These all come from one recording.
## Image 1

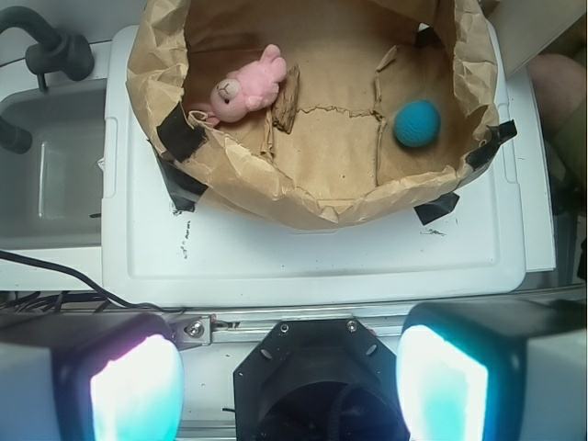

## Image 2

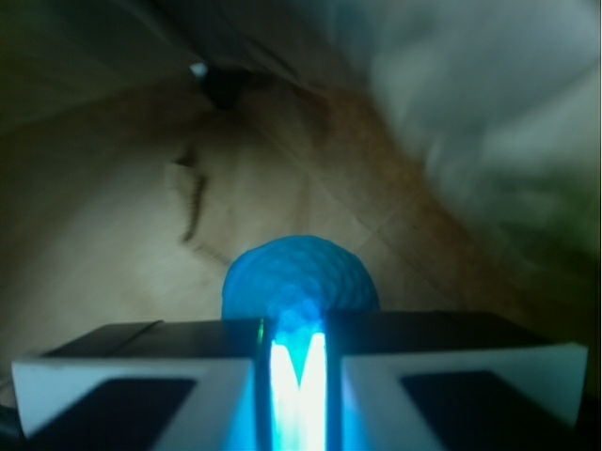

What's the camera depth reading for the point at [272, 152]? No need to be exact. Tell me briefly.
13 centimetres, roughly.

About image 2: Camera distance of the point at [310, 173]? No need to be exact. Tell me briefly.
About 13 centimetres.

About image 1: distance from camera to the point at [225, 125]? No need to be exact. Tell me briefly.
Around 29 centimetres.

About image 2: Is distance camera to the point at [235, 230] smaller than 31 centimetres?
Yep.

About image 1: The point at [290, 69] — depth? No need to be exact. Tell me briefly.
Roughly 29 centimetres.

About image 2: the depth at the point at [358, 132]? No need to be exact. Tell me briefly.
12 centimetres, roughly.

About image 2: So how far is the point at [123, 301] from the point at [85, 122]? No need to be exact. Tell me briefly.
Close to 7 centimetres.

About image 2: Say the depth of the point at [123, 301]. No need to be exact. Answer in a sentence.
That's 12 centimetres.

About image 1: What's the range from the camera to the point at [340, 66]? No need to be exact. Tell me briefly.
Approximately 30 centimetres.

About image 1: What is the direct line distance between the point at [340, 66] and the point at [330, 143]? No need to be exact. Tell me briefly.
~8 centimetres

